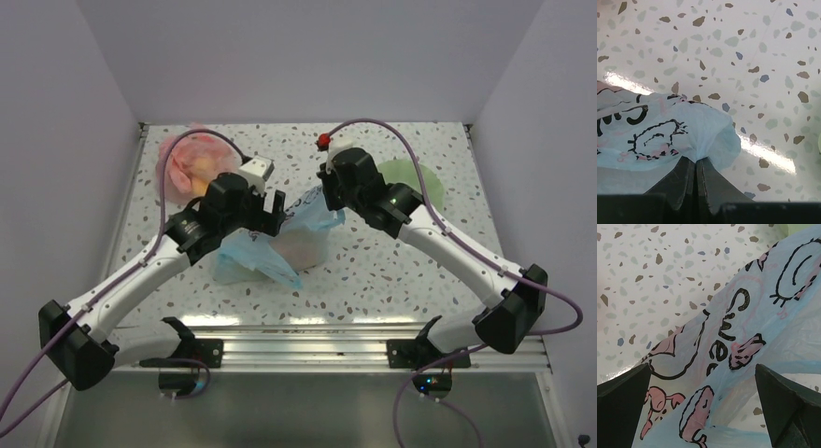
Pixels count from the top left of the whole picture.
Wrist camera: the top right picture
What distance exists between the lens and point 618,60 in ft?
1.332

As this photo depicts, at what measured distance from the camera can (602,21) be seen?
41.7cm

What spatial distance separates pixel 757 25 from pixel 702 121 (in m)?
0.324

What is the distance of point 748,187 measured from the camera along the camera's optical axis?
378mm

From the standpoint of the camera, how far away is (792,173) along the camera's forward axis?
0.384 metres

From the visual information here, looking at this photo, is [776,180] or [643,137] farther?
[776,180]

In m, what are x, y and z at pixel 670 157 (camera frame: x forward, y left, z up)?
(0.141, 0.023, -0.027)

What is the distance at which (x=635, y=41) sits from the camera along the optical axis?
0.412 m

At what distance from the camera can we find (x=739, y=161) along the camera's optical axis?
38.4cm

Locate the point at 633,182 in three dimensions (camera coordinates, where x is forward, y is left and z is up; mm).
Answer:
(180, 58, -54)

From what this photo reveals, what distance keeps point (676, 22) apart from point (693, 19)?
3.0 cm

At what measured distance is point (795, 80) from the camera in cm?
40.9

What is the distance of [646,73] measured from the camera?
0.404 m

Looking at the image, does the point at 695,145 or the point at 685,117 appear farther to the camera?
the point at 685,117

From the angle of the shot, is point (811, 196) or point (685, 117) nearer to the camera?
point (685, 117)

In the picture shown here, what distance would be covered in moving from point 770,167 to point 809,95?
135mm

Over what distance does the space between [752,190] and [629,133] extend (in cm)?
25.3
